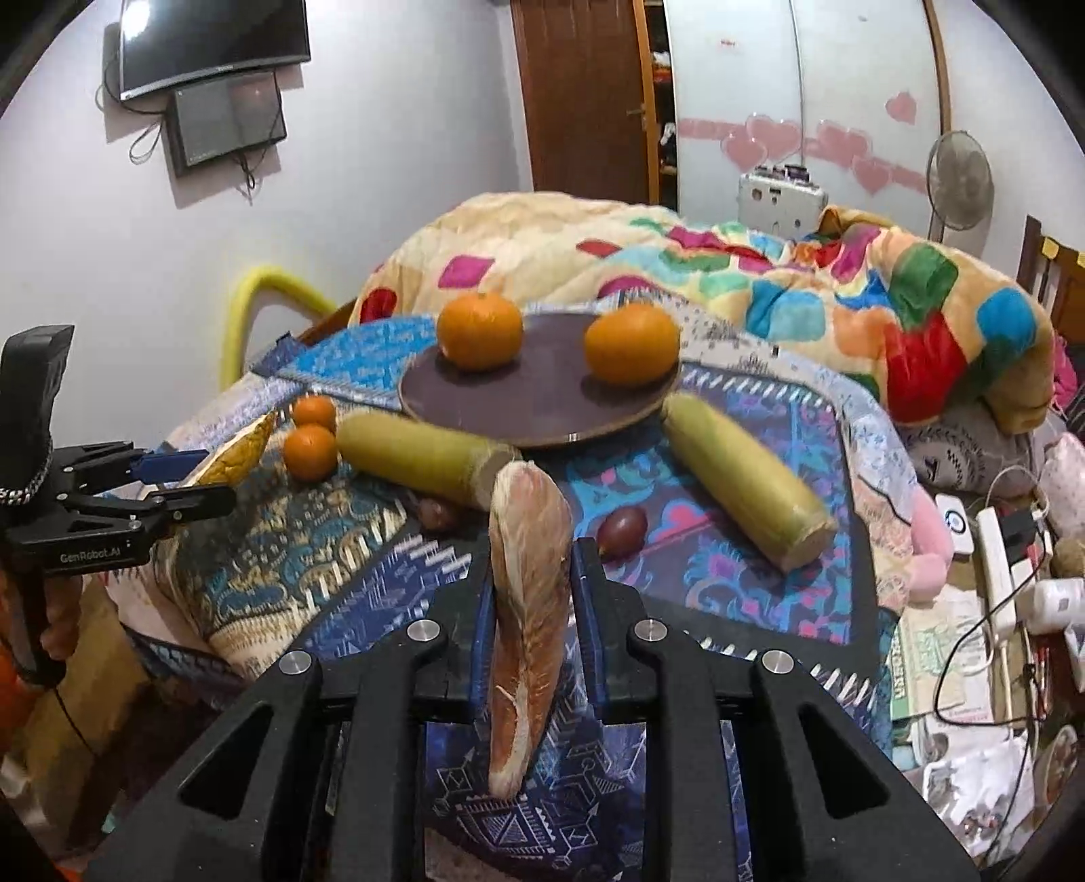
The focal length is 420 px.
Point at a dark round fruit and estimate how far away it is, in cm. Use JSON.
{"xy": [623, 531], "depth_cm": 17.7}
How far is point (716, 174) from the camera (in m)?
1.51
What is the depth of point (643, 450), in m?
0.23
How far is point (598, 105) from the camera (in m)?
1.89
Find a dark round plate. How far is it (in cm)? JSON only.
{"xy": [544, 399], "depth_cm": 27.8}
